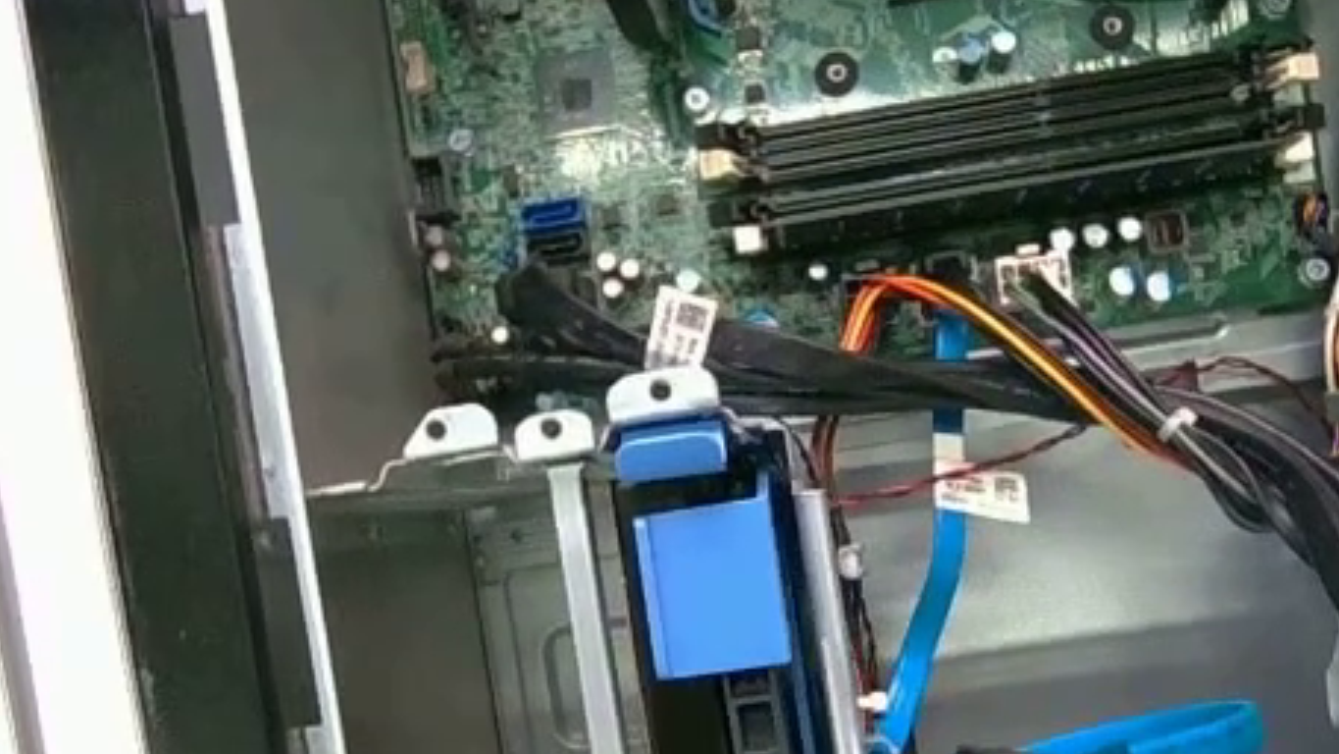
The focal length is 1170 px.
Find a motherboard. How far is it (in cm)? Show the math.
Position in the image: (746, 63)
Edges: (398, 84), (1313, 60)
Span in pixels = sqrt((1313 - 398)^2 + (84 - 60)^2) = 915 px
Actual span: about 24.2 cm
Distance = focal length * actual span / span in pixels = 1170 * 24.2 / 915 = 30.9 cm
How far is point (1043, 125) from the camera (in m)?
0.31
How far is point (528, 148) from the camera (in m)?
0.32
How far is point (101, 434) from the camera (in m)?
0.17
